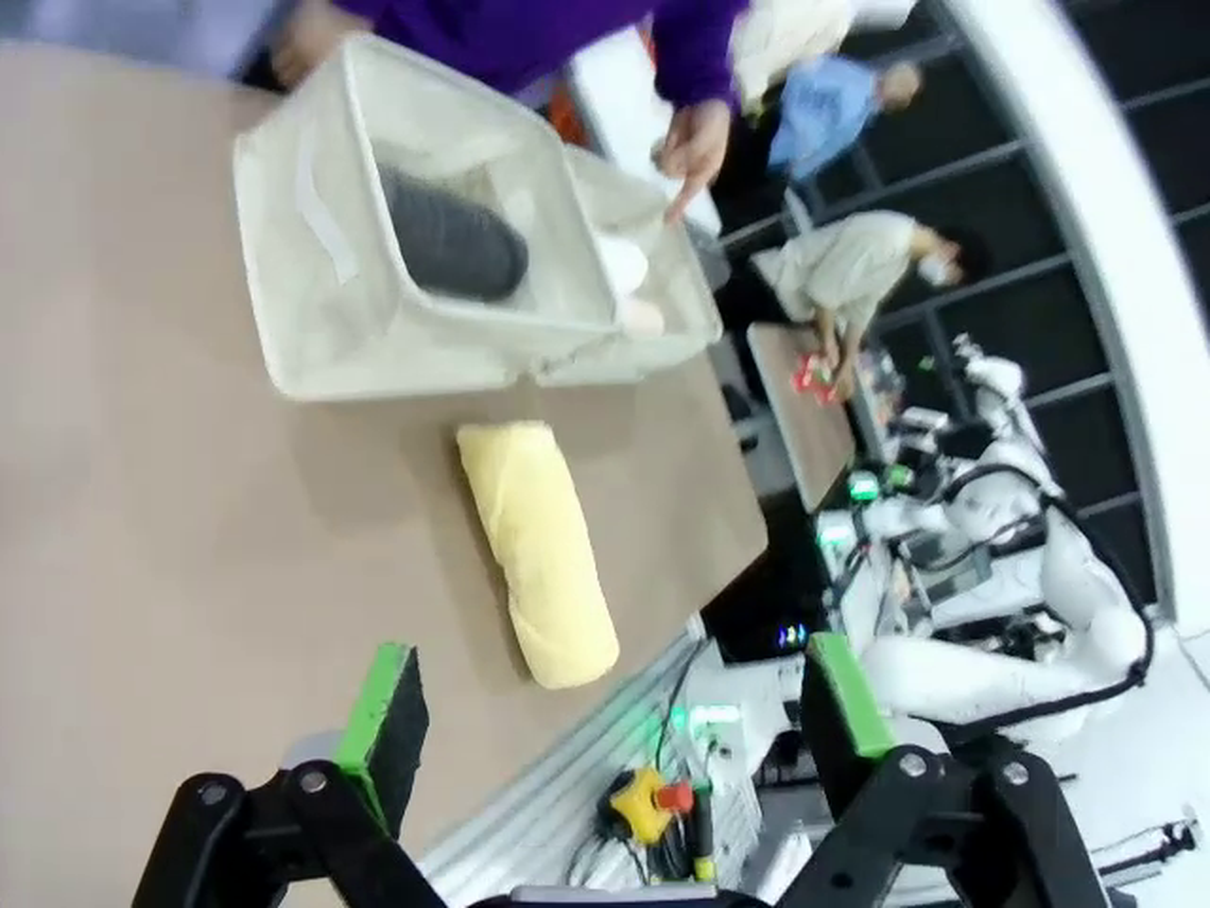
### How wide do my fingers need to spread to hold the yellow towel at pixel [515, 464]?
A. 72mm
B. 127mm
A.

### Determine the length of the yellow towel at pixel [515, 464].
A. 720mm
B. 211mm
C. 1331mm
D. 390mm
B.

### What is the direct line distance between the dark grey towel at pixel [460, 250] and the yellow towel at pixel [515, 464]?
A. 174mm
B. 739mm
C. 359mm
A.

